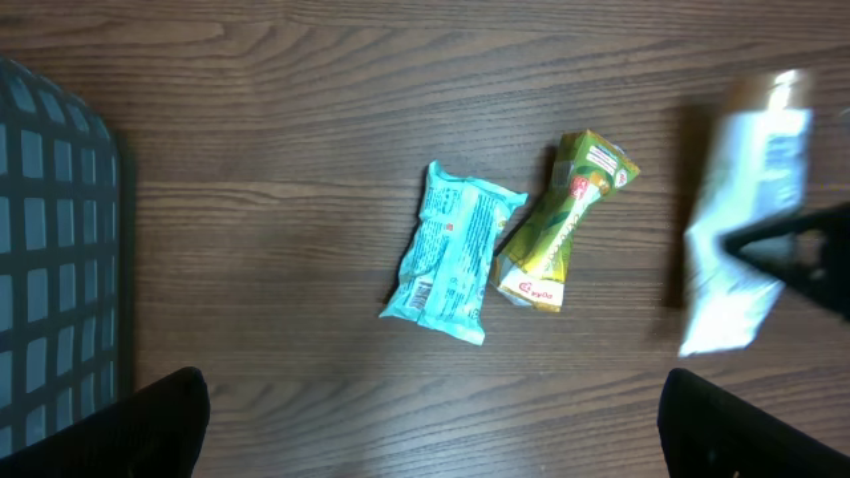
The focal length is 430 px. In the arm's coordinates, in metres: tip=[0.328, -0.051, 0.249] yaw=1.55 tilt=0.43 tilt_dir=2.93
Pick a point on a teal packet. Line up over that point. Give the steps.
Teal packet: pixel (468, 207)
Spot straight below the gripper: (397, 273)
Gap right in the image ≈ 0.052 m
Gap up in the image ≈ 0.051 m
Image right, in the arm's axes = (cos(yaw), sin(yaw)) = (cos(1.55), sin(1.55)) = (0.021, 1.000)
Image up, in the arm's axes = (-sin(yaw), cos(yaw)) = (-1.000, 0.021)
Move = gap right · image right + gap up · image up = 0.052 · (0.021, 1.000) + 0.051 · (-1.000, 0.021) = (-0.050, 0.053) m
Target = tip + move = (0.328, -0.051) + (-0.050, 0.053) = (0.278, 0.002) m
Length of the move = √((-0.050)² + 0.053²) = 0.073 m
Already lined up (within 0.02 m)? 0.073 ≥ 0.02, so no
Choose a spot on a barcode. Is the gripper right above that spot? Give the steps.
Barcode: pixel (423, 286)
Spot straight below the gripper: (397, 273)
Gap right in the image ≈ 0.019 m
Gap up in the image ≈ -0.009 m
Image right, in the arm's axes = (cos(yaw), sin(yaw)) = (cos(1.55), sin(1.55)) = (0.021, 1.000)
Image up, in the arm's axes = (-sin(yaw), cos(yaw)) = (-1.000, 0.021)
Move = gap right · image right + gap up · image up = 0.019 · (0.021, 1.000) + (-0.009) · (-1.000, 0.021) = (0.009, 0.019) m
Target = tip + move = (0.328, -0.051) + (0.009, 0.019) = (0.337, -0.032) m
Length of the move = √(0.009² + 0.019²) = 0.021 m
Lined up (within 0.02 m)? 0.021 ≥ 0.02, so no
